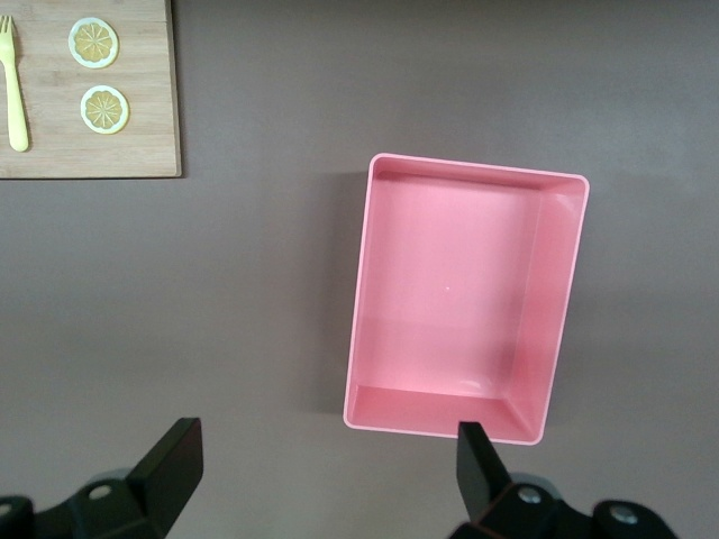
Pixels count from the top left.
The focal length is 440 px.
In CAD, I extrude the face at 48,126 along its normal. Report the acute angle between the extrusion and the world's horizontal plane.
88 degrees
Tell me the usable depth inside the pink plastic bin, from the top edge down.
9.7cm
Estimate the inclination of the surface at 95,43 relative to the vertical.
89 degrees
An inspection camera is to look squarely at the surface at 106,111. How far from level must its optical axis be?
90 degrees
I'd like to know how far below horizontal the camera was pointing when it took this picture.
81 degrees
